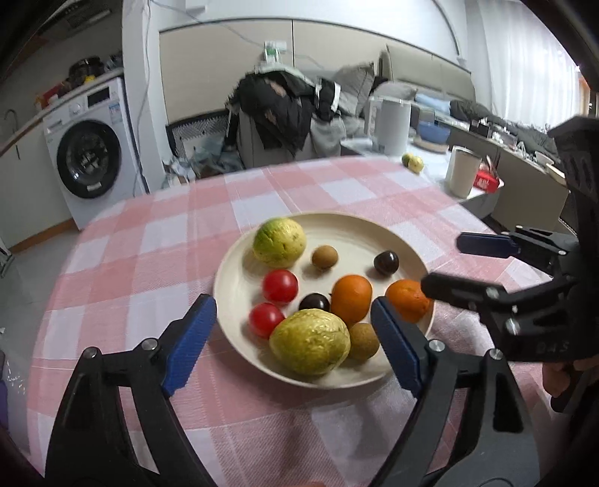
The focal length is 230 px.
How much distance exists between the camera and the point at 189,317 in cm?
8.9

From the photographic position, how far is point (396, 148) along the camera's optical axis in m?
0.822

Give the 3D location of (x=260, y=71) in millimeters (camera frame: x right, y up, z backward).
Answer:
(-193, 947, -1074)

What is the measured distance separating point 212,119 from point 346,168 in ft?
5.318

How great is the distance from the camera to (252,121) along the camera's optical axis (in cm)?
112.5

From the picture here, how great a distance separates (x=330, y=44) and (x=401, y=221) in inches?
78.93

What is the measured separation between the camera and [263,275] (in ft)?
0.742

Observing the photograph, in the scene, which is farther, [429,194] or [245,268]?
[429,194]

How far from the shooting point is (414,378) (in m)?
0.060

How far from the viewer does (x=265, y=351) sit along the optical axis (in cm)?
16.1

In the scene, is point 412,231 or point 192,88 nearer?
point 412,231

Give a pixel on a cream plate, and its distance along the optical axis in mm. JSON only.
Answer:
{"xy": [352, 229], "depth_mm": 260}

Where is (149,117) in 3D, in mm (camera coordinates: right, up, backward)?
(-998, 818, -1204)

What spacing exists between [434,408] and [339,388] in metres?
0.094

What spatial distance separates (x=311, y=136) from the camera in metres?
1.150

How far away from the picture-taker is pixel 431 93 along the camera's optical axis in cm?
185.9

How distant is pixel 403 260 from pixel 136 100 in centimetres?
171.1

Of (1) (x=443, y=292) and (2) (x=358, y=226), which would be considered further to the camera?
(2) (x=358, y=226)
